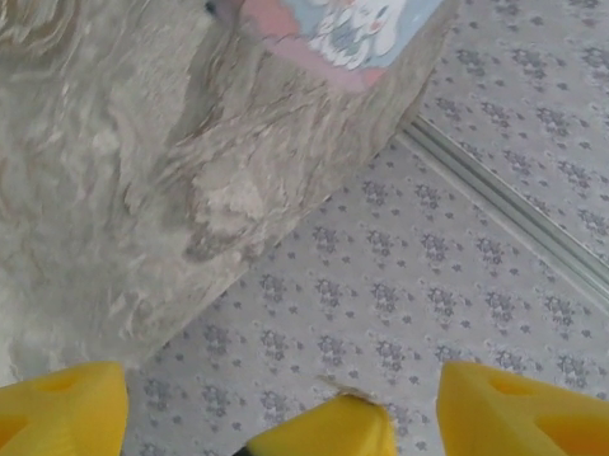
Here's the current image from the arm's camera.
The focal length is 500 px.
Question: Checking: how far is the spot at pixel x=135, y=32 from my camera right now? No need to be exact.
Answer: 0.25 m

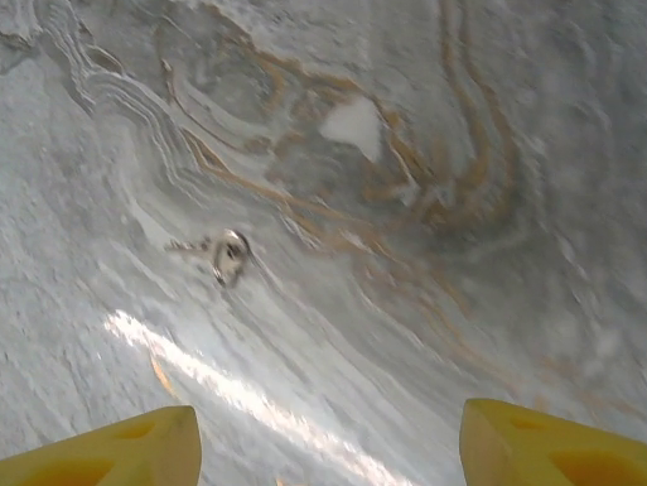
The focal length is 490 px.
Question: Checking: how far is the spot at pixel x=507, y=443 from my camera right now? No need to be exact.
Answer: 0.07 m

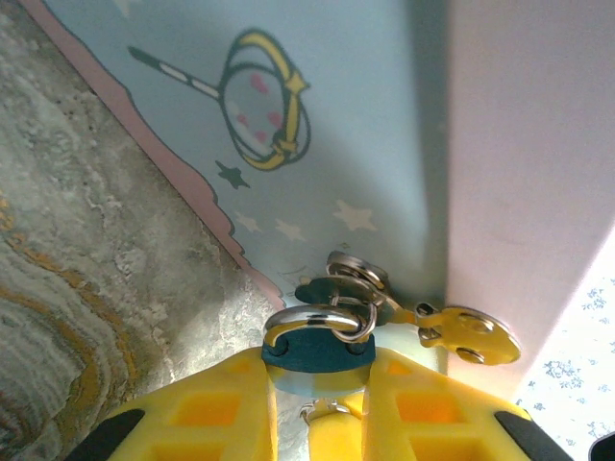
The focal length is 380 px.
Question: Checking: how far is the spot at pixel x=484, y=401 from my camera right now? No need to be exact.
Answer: 0.07 m

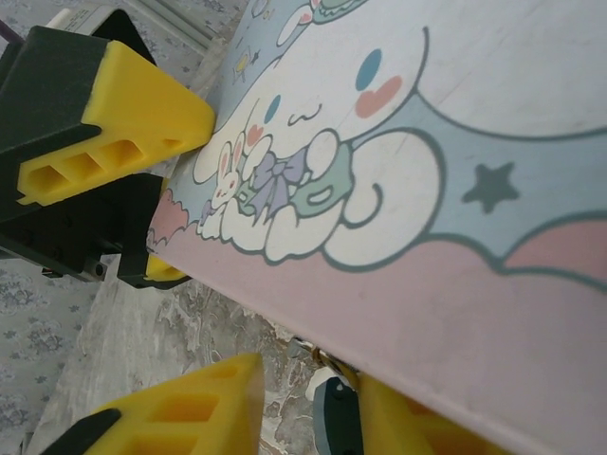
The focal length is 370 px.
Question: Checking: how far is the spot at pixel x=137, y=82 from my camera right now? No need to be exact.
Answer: 0.11 m

